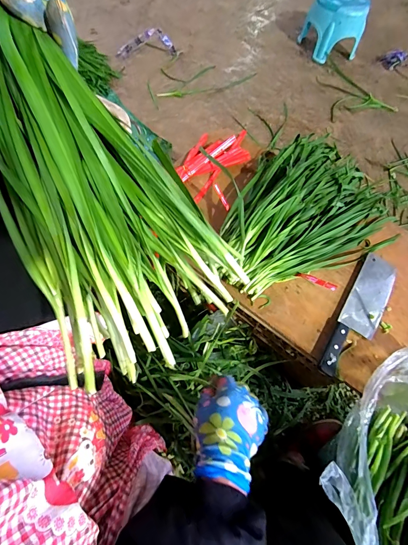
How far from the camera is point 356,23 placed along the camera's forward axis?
3.983 ft

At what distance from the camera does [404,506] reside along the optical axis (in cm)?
37.2

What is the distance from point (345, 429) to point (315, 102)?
126.1cm

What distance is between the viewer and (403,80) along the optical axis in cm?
130.2

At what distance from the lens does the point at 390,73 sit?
4.335ft

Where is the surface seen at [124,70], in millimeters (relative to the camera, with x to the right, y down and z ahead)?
(-346, -873, 1250)

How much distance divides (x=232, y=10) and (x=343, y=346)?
5.905 ft

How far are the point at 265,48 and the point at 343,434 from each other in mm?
1653

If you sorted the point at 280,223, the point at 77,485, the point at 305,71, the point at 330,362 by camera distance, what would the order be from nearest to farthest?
the point at 77,485 → the point at 330,362 → the point at 280,223 → the point at 305,71

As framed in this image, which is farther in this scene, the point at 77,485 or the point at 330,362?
the point at 330,362

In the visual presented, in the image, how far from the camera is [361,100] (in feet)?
4.040

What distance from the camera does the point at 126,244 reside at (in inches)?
9.46

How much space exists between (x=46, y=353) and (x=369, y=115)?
1.424 metres

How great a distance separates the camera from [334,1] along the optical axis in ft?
3.942

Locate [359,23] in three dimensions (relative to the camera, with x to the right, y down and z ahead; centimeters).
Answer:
(64.8, -103.8, 121.6)

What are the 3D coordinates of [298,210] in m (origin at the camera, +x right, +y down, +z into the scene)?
(0.188, -0.124, 0.578)

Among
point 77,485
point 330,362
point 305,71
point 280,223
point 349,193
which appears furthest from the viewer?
point 305,71

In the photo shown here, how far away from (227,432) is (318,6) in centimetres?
163.7

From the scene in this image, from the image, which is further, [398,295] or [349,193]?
[349,193]

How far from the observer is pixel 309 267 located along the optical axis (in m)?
0.557

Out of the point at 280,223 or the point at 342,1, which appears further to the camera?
the point at 342,1

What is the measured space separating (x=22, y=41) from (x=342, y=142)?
1196 mm

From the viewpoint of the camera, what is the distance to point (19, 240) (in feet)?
0.775
